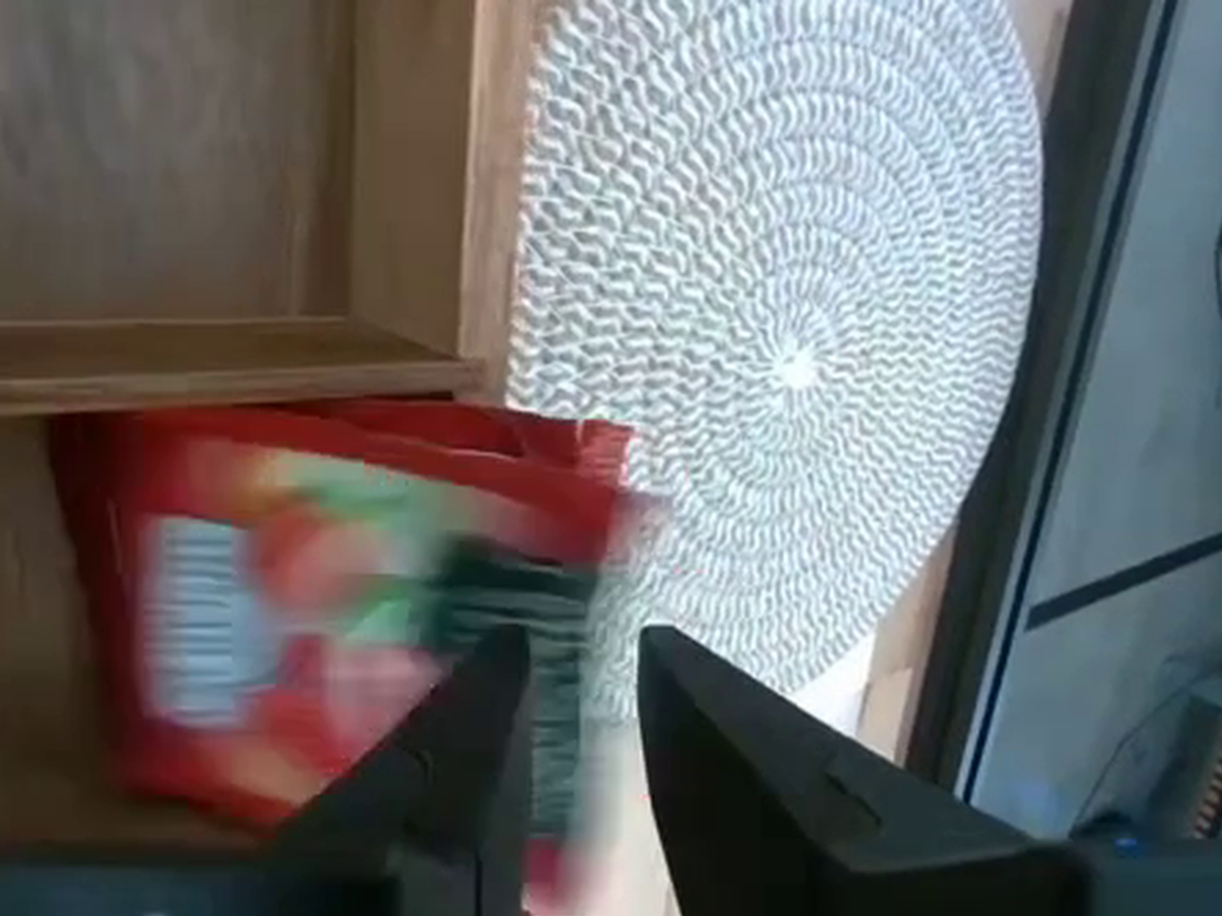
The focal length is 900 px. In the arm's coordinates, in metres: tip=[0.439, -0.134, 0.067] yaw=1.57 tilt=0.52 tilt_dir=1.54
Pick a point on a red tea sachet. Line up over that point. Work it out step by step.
Red tea sachet: pixel (318, 622)
Going straight down, the gripper lands at: (586, 654)
Gap right in the image: about -0.026 m
Gap up in the image: about 0.000 m
Image right, in the arm's axes = (cos(yaw), sin(yaw)) = (cos(1.57), sin(1.57)) = (0.001, 1.000)
Image up, in the arm's axes = (-sin(yaw), cos(yaw)) = (-1.000, 0.001)
Move = gap right * image right + gap up * image up = -0.026 * (0.001, 1.000) + 0.000 * (-1.000, 0.001) = (0.000, -0.026) m
Target = tip + move = (0.439, -0.134) + (0.000, -0.026) = (0.439, -0.160) m
Distance to move = sqrt(0.000^2 + (-0.026)^2) = 0.026 m
Lined up already (within 0.02 m)? 0.026 >= 0.02, so no
